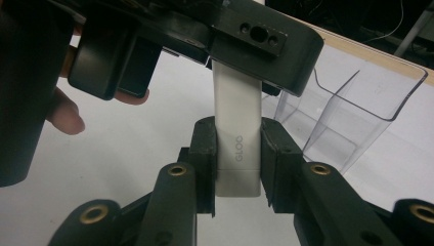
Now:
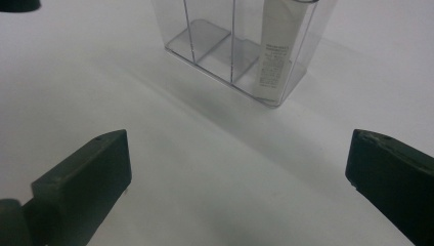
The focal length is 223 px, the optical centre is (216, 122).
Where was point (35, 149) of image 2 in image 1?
[150, 186]
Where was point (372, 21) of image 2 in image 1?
[407, 110]
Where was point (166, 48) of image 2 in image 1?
hidden
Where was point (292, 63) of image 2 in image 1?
[363, 151]
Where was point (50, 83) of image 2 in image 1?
[155, 132]
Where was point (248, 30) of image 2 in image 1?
[332, 123]
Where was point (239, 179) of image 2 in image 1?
hidden
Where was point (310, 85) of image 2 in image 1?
[362, 160]
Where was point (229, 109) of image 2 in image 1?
hidden
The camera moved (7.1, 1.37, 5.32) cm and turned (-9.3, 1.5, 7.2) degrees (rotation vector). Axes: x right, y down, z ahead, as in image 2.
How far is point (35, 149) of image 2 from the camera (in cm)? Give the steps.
In image 1: (150, 186)
Lens distortion: small
Without the rotation = (150, 186) rotated by (9.3, -1.5, -7.2) degrees = (152, 156)
Parallax in x = 152 − 35 = 117 px
Pixels from centre = 152 − 216 = -64 px
Depth = (focal length × move right − pixels from centre × move ahead) / parallax = (223 × 7.1 − (-64) × 5.32) / 117 = (1583.3 − (-340.48)) / 117 = 1923.78 / 117 = 16.4 cm
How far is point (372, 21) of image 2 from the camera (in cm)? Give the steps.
In image 1: (407, 110)
Lens distortion: small
Without the rotation = (407, 110) rotated by (9.3, -1.5, -7.2) degrees = (397, 50)
Parallax in y = 50 − 21 = 29 px
Pixels from centre = 50 − 122 = -72 px
Depth = (focal length × move down − pixels from centre × move ahead) / parallax = (223 × 1.37 − (-72) × 5.32) / 29 = (305.51 − (-383.04)) / 29 = 688.55 / 29 = 23.7 cm
